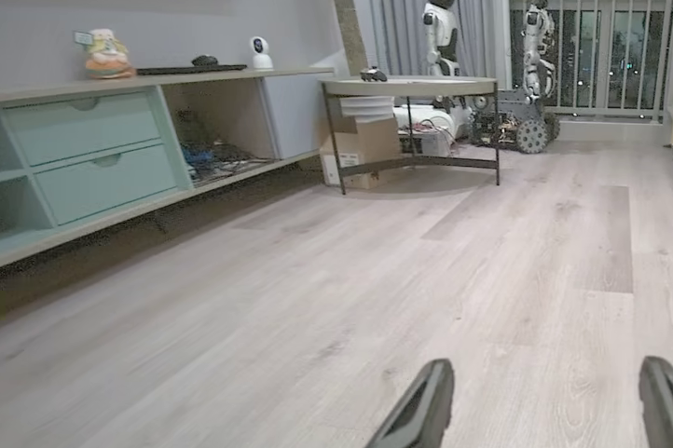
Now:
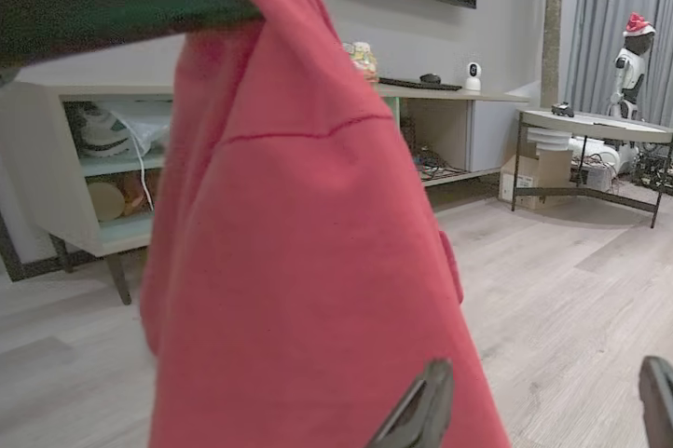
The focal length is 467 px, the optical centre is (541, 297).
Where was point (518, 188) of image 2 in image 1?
[344, 168]
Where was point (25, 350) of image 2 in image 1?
out of view
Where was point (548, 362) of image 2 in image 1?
[401, 345]
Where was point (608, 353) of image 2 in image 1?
[466, 318]
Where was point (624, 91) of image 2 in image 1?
[440, 49]
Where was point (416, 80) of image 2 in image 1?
[187, 65]
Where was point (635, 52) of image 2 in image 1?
[441, 6]
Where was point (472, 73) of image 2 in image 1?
[257, 49]
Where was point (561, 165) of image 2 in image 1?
[386, 135]
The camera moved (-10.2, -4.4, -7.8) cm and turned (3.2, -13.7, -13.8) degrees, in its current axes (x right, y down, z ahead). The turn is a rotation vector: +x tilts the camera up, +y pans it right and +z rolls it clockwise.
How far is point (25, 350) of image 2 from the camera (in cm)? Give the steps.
In image 1: out of view, so can't triangulate
Depth: about 98.4 cm
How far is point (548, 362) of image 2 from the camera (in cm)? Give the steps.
In image 1: (401, 345)
Lens distortion: small
Without the rotation = (401, 345) rotated by (-3.2, 13.7, 13.8) degrees = (505, 348)
Parallax in x = 505 - 548 = -43 px
Pixels from centre = 505 - 541 = -36 px
Depth = (focal length * move right - pixels from centre * move ahead) / parallax = (467 * (-10.2) - (-36) * (-7.8)) / (-43) = (-4763.4 - 280.8) / (-43) = -5044.2 / (-43) = 117.3 cm
